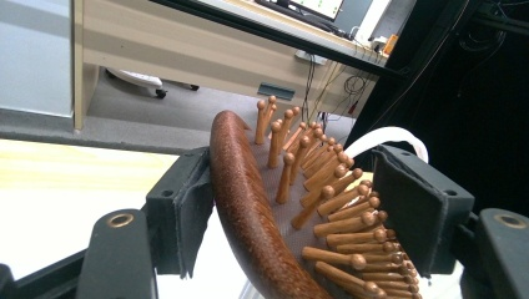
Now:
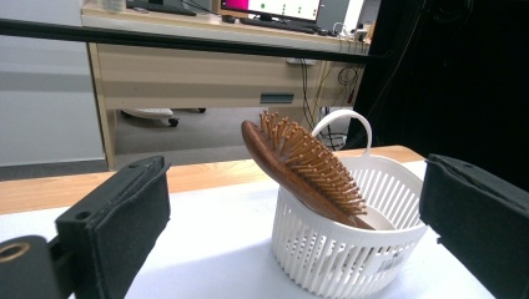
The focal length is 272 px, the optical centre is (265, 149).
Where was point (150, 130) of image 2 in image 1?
[133, 96]
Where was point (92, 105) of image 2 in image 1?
[67, 53]
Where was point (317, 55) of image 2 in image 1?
[330, 54]
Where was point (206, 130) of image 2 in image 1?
[194, 109]
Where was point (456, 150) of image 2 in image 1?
hidden
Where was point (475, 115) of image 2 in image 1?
[479, 155]
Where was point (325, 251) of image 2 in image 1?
out of view
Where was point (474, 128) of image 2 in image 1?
[475, 169]
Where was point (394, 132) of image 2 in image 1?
hidden
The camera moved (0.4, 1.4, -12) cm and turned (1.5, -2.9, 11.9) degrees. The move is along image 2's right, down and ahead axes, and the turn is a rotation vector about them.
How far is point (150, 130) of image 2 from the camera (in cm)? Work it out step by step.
Same point in image 1: (133, 96)
Lens distortion: small
Corrected for the turn = (133, 96) rotated by (-1.5, 2.9, -11.9) degrees = (143, 131)
Parallax in x = 143 - 150 = -7 px, too small to triangulate
Depth: about 176.9 cm
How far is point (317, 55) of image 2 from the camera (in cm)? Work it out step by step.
Same point in image 1: (330, 54)
Lens distortion: small
Corrected for the turn = (330, 54) rotated by (-1.5, 2.9, -11.9) degrees = (324, 48)
Parallax in x = 324 - 317 = 7 px, too small to triangulate
Depth: about 117.1 cm
